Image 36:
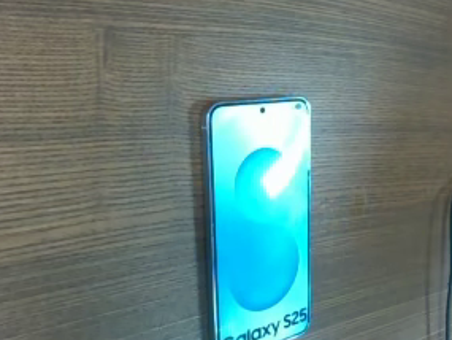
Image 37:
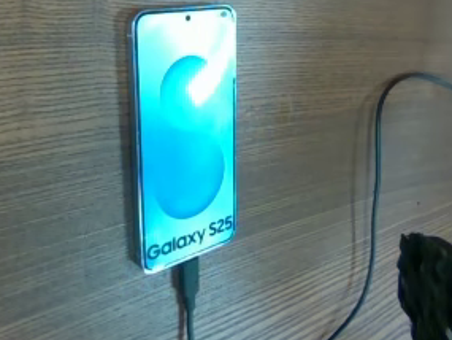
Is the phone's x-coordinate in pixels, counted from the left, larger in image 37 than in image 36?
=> no
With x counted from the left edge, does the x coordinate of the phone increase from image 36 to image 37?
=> no
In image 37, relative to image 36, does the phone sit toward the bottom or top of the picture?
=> top
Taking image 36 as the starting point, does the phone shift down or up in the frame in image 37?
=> up
